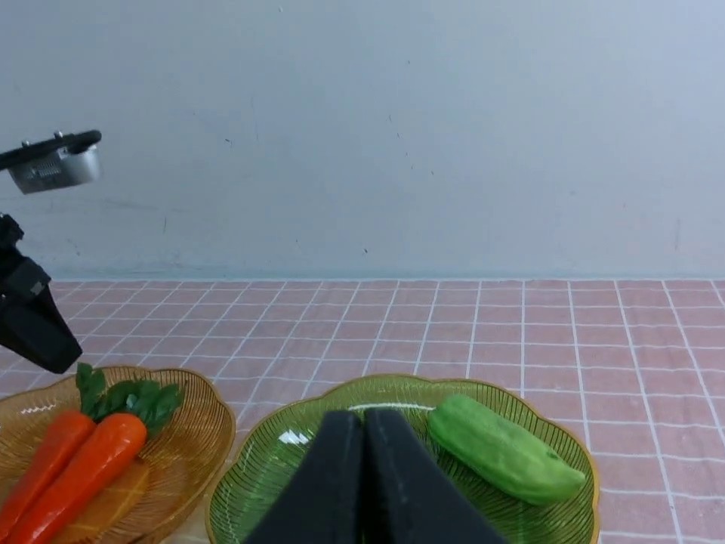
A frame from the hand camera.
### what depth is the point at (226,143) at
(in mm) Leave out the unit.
767

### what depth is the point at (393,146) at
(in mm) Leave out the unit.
736

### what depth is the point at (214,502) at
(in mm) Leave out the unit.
441

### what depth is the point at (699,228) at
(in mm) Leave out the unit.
726

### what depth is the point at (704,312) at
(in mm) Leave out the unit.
684

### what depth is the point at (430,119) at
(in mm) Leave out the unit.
715

